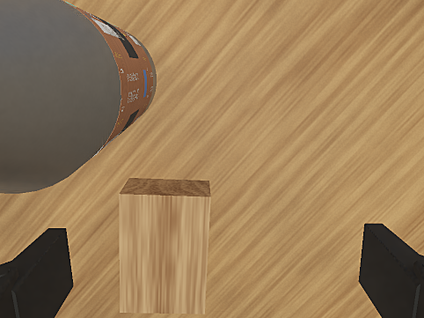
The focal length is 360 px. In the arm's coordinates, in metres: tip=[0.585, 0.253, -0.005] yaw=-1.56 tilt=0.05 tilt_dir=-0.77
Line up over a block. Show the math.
Block: pixel (164, 245)
Where the gripper would land: (210, 195)
Offset right in the picture ≈ -0.023 m
Offset up in the picture ≈ -0.016 m
Picture right, in the arm's axes = (cos(yaw), sin(yaw)) = (cos(-1.56), sin(-1.56)) = (0.011, -1.000)
Picture up, in the arm's axes = (-sin(yaw), cos(yaw)) = (1.000, 0.011)
Move = offset right * picture right + offset up * picture up = -0.023 * (0.011, -1.000) + (-0.016) * (1.000, 0.011) = (-0.016, 0.023) m
Target = tip + move = (0.585, 0.253) + (-0.016, 0.023) = (0.569, 0.276) m
Distance to move = sqrt((-0.016)^2 + 0.023^2) = 0.028 m
Lined up already (within 0.02 m)? 0.028 >= 0.02, so no
